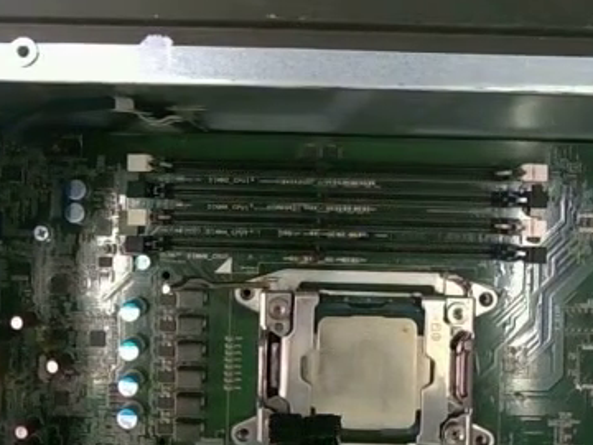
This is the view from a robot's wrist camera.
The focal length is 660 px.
Operator: Give me the direct distance from the cpu @ (359, 358) to the spot at (490, 63). Tell me briefly.
Robot: ~16.3 cm
Operator: Give me the direct distance from the spot at (223, 274) to the spot at (180, 393). Tell me briefly.
Robot: ~4.9 cm
Operator: Give me the direct distance from the spot at (409, 365) to the spot at (320, 401). Tell me briefly.
Robot: ~3.7 cm
Operator: Give me the direct distance from the spot at (254, 119) to the spot at (475, 304). Tell me briefly.
Robot: ~11.2 cm
Operator: Along the viewing direction, how far away is the cpu @ (359, 358)? Tell me briefly.
Robot: Looks like 25.3 cm.
Operator: Give the depth of the spot at (180, 393) relative to the camera. Tell me briefly.
Robot: Maybe 25.6 cm.
